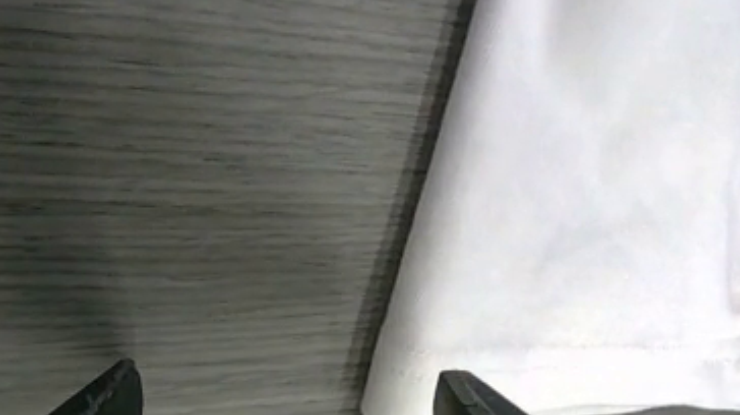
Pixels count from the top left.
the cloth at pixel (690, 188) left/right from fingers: 9 cm to the right.
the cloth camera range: 19 cm.
